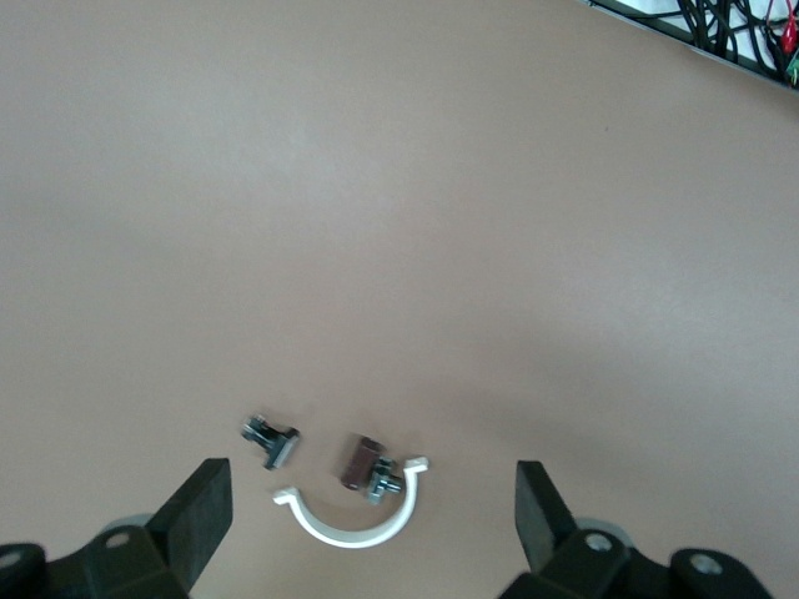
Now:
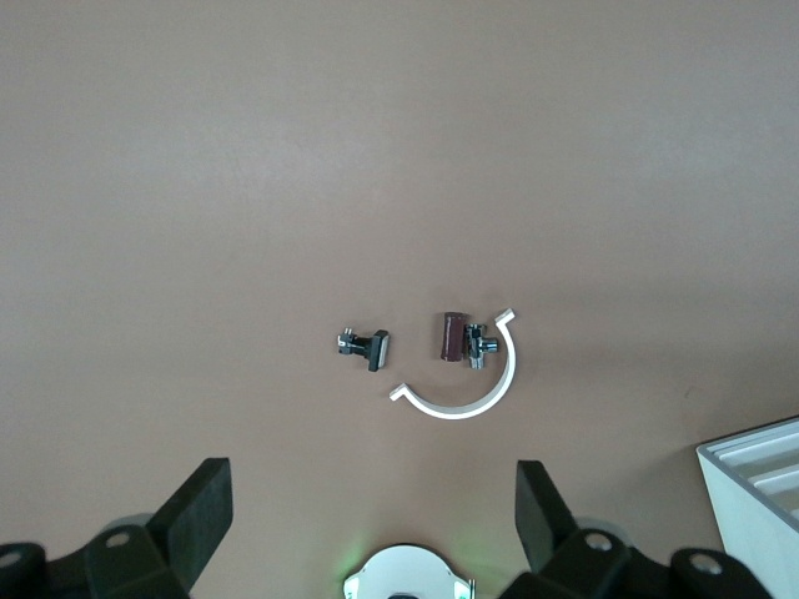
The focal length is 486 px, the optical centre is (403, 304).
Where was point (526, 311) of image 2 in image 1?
[439, 464]
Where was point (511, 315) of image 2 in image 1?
[423, 466]
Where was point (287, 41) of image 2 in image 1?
[311, 122]
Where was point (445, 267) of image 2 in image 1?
[378, 393]
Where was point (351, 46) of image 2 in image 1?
[370, 152]
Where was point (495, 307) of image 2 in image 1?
[411, 449]
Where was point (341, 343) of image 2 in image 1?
[248, 428]
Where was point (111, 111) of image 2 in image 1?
[109, 112]
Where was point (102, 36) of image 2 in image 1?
[131, 40]
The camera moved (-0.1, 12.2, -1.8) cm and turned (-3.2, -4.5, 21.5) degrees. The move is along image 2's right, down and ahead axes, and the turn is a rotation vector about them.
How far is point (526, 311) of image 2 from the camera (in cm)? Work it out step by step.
In image 1: (439, 464)
Lens distortion: small
Corrected for the turn = (439, 464) rotated by (3.2, 4.5, -21.5) degrees = (527, 406)
Disparity in y = 406 - 311 = 95 px
Pixels from centre = 406 - 304 = 102 px
Depth = (focal length * move down - pixels from centre * move ahead) / disparity = (486 * 12.2 - 102 * (-1.8)) / 95 = (5929.2 - (-183.6)) / 95 = 6112.8 / 95 = 64.3 cm
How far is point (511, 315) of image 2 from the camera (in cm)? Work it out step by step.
In image 1: (423, 466)
Lens distortion: small
Corrected for the turn = (423, 466) rotated by (3.2, 4.5, -21.5) degrees = (513, 413)
Disparity in y = 413 - 315 = 98 px
Pixels from centre = 413 - 304 = 109 px
Depth = (focal length * move down - pixels from centre * move ahead) / disparity = (486 * 12.2 - 109 * (-1.8)) / 98 = (5929.2 - (-196.2)) / 98 = 6125.4 / 98 = 62.5 cm
